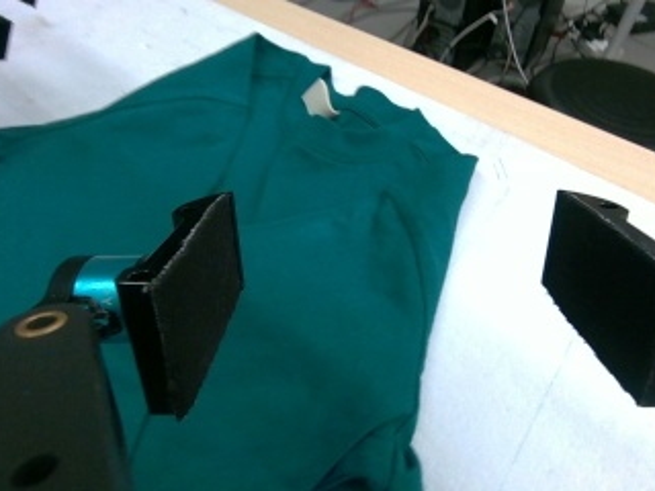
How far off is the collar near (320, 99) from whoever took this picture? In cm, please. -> I'd estimate 30.5 cm.
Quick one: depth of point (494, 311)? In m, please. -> The camera is 0.229 m from point (494, 311).
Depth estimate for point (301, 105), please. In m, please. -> Close to 0.322 m.
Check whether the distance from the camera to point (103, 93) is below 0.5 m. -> yes
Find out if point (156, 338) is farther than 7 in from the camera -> no
